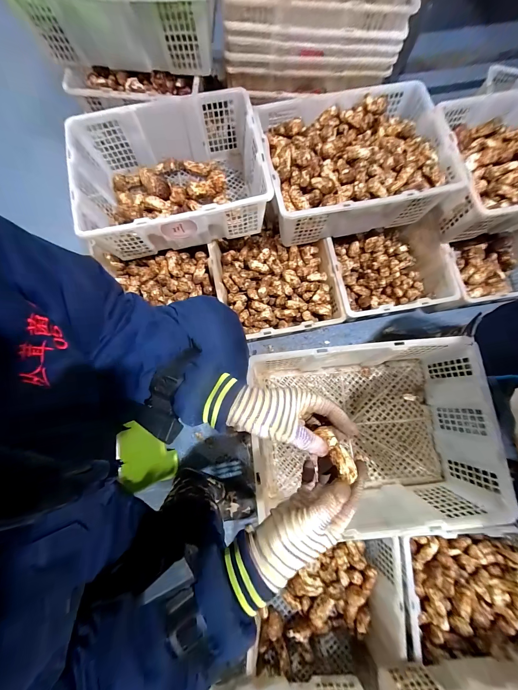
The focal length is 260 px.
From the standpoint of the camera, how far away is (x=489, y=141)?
0.760 meters

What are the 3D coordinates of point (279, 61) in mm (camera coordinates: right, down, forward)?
(59, -798, 733)

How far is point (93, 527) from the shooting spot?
0.258 metres

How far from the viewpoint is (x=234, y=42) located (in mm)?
683

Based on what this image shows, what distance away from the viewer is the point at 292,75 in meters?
0.763

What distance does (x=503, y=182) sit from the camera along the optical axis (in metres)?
0.716

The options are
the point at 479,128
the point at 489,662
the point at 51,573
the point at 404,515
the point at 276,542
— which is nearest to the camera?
the point at 51,573

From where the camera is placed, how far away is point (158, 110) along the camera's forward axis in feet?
2.289

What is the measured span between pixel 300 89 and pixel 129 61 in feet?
1.555

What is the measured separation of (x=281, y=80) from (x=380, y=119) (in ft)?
1.025

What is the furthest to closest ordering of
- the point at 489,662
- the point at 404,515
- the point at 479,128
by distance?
the point at 479,128, the point at 489,662, the point at 404,515

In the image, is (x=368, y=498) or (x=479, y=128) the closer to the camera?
(x=368, y=498)

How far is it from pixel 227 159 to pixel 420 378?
0.883m

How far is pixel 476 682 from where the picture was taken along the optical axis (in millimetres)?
542

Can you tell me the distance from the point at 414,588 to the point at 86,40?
155.6 cm

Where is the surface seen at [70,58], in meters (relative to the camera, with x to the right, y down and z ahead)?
(-0.479, -0.730, 0.664)

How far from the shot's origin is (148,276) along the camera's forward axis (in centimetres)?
80.0

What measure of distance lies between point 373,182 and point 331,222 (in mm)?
132

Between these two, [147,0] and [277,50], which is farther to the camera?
[277,50]

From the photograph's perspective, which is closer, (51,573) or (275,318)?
(51,573)

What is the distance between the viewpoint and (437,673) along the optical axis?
57.3cm

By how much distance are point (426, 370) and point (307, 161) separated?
61.8 cm

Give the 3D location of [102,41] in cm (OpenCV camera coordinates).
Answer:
(-37.5, -72.5, 62.3)
